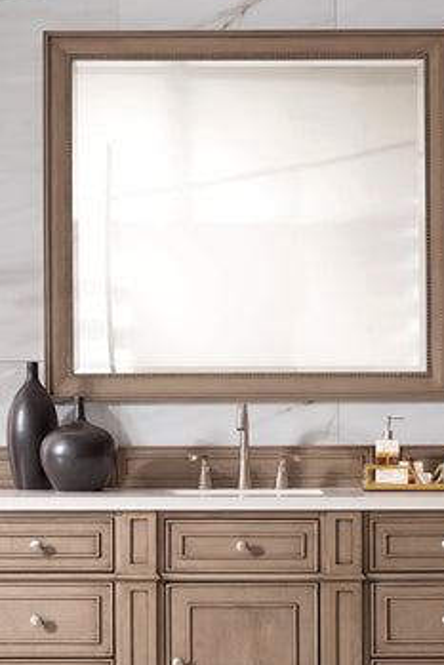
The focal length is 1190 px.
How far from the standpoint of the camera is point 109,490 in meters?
3.19

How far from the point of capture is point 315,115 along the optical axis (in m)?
3.35

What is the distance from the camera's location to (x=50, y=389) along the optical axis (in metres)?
3.30

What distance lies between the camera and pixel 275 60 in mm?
3358

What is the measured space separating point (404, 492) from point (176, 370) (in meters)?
0.73

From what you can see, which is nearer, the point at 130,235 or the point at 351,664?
the point at 351,664

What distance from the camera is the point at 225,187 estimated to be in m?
3.33

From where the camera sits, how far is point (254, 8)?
3.39 m

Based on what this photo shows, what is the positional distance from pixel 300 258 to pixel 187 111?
513 mm

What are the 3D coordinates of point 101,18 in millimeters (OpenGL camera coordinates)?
(-335, 874, -3385)

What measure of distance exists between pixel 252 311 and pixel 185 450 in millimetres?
427

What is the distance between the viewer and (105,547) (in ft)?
9.19

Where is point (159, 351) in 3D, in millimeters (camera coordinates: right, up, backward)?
(-175, -54, -3311)

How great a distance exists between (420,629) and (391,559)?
180mm

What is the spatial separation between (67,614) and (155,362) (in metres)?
0.80

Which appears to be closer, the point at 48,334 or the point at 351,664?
the point at 351,664

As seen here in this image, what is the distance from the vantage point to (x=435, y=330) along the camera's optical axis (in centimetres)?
330

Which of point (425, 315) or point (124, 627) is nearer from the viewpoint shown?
point (124, 627)

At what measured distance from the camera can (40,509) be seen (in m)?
2.80

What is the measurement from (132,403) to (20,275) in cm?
47

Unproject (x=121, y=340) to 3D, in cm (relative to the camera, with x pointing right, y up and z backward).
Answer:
(-28, -2, -332)
